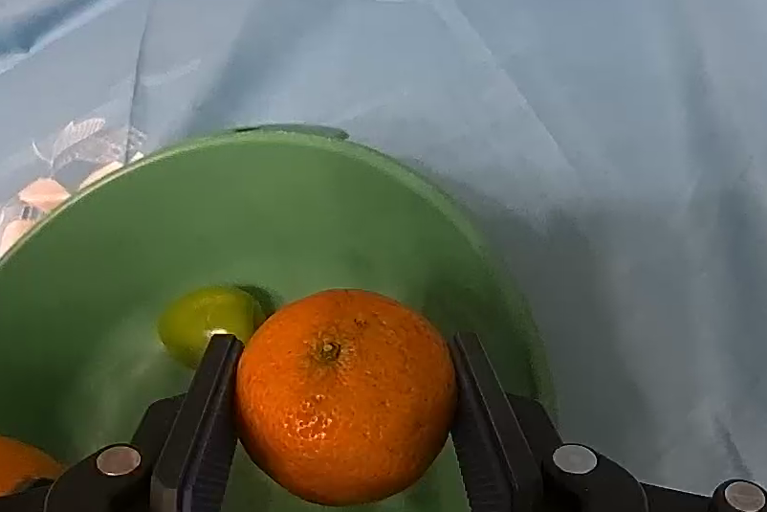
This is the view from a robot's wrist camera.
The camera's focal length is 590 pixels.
Question: What depth does the camera see the small orange at (346, 377) at?
Answer: About 94 mm

Question: Set the gripper width for the small orange at (346, 377): how wide is it?
Answer: About 38 mm

